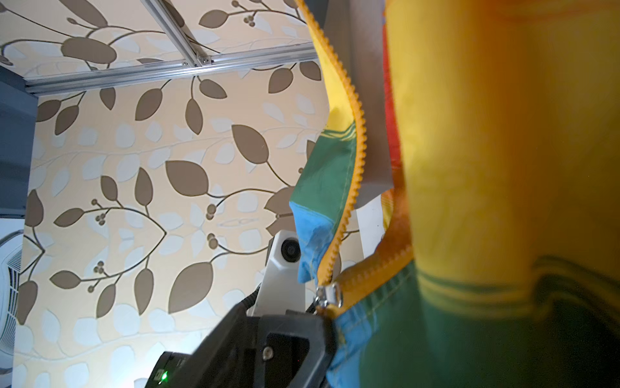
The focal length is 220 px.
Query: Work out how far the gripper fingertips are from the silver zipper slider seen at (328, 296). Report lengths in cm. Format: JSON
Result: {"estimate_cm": 1.5}
